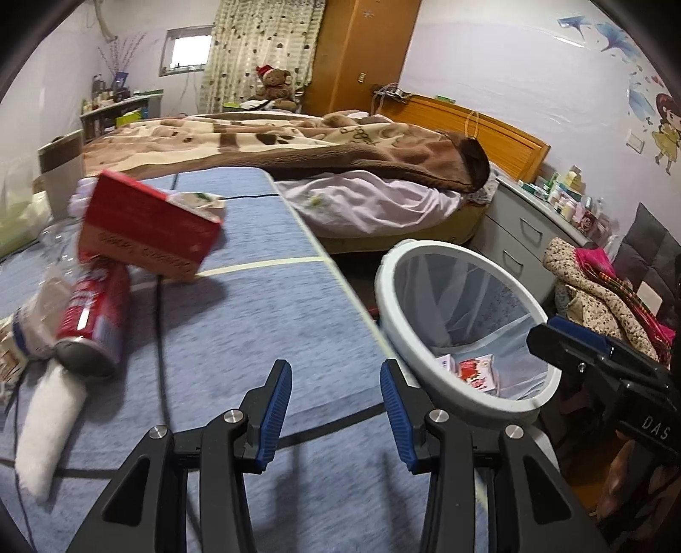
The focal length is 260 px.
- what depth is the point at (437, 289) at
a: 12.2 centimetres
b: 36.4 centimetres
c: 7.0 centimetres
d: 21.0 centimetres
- b: 36.4 centimetres
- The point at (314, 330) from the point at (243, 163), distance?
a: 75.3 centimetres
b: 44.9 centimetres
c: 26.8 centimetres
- b: 44.9 centimetres
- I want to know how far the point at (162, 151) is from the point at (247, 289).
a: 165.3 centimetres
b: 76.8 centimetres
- b: 76.8 centimetres
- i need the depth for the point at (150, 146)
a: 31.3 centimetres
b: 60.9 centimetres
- b: 60.9 centimetres
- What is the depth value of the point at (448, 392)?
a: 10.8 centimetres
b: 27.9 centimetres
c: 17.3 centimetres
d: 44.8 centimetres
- c: 17.3 centimetres
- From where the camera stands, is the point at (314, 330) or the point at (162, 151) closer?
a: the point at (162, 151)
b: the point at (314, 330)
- b: the point at (314, 330)
